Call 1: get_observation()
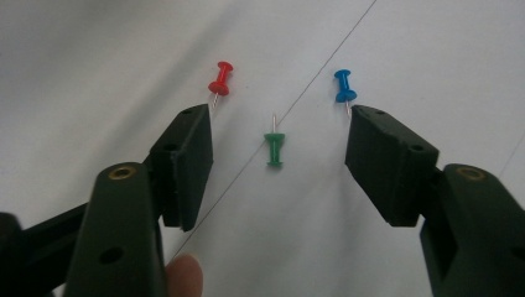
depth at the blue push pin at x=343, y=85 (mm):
120
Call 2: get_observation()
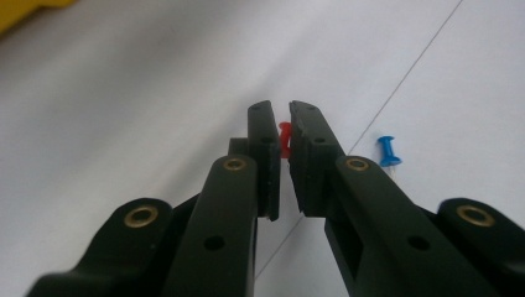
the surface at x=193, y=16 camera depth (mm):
143
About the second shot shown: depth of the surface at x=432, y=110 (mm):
135
